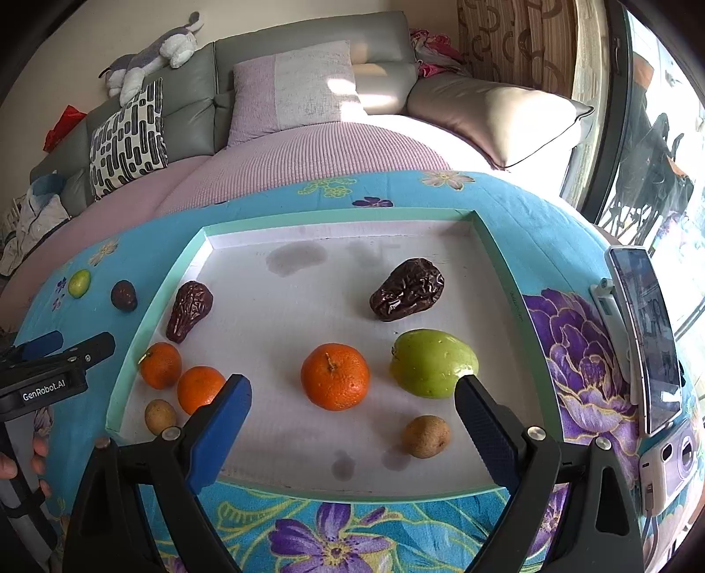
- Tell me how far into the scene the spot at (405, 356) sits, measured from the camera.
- 13.9 cm.
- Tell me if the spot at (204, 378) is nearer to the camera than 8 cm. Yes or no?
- No.
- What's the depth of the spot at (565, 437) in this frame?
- 11.8 cm.
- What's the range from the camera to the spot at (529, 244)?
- 23.6 cm.
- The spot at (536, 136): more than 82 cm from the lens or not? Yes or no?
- No.
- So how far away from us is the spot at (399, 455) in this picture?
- 13.4 cm.
